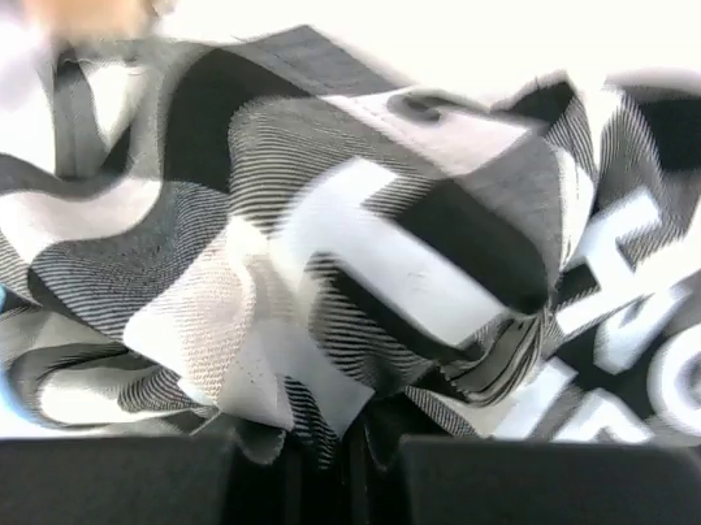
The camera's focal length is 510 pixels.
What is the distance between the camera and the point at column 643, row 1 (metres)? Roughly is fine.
Around 0.27m.
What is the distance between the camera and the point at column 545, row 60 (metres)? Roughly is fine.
Around 0.28m.
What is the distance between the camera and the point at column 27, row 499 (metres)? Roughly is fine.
Around 0.03m.
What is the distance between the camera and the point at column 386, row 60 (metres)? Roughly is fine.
Around 0.29m.
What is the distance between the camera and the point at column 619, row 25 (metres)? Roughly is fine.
Around 0.27m.
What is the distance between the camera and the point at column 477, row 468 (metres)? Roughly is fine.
Around 0.03m.
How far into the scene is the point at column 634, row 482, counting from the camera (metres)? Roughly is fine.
Around 0.03m.
